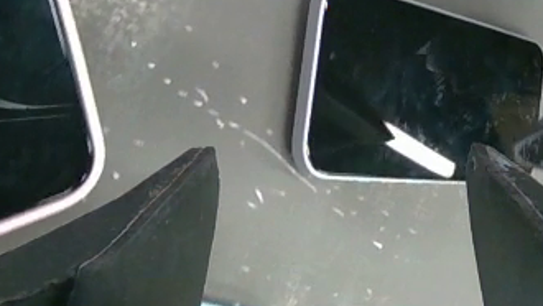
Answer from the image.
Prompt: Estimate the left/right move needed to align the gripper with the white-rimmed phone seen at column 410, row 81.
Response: About 2.8 centimetres to the right.

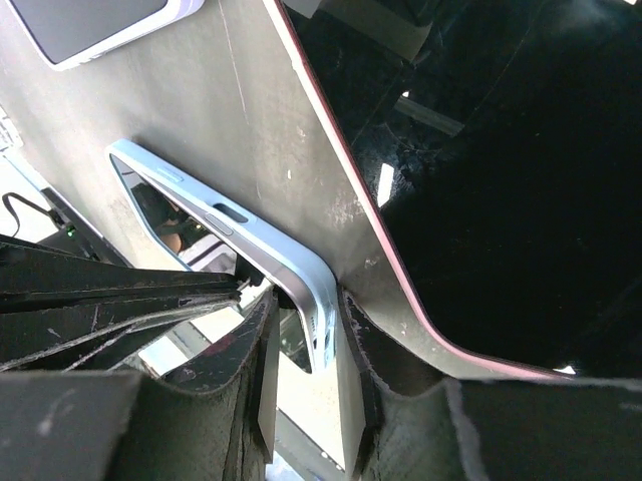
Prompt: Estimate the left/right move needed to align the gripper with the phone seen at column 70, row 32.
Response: About 9.6 centimetres to the left.

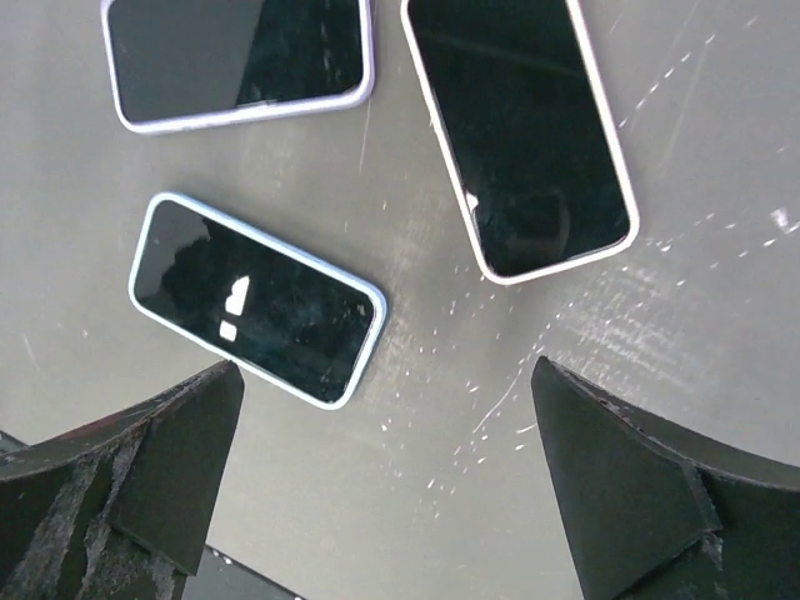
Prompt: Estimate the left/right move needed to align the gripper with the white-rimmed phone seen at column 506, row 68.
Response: About 5.4 centimetres to the right.

